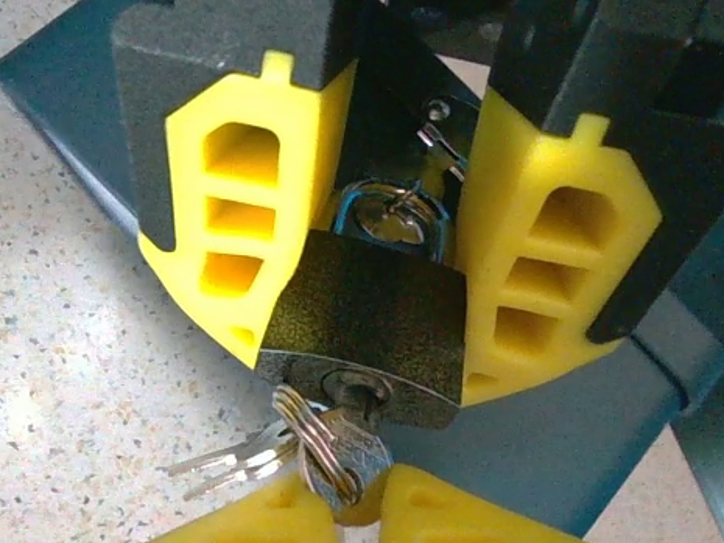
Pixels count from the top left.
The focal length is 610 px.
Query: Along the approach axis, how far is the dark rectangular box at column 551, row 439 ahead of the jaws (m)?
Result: 0.037 metres.
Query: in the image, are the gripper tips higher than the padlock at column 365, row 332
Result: No.
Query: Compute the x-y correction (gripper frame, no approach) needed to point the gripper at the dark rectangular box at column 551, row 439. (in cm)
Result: Right: 4.3 centimetres, down: 2.1 centimetres.
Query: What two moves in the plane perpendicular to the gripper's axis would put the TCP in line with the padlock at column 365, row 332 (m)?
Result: Right: 0.001 metres, up: 0.025 metres.
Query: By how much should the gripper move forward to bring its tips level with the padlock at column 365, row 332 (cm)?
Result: 0.9 centimetres.
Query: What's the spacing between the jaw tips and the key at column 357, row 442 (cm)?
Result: 1.1 centimetres.
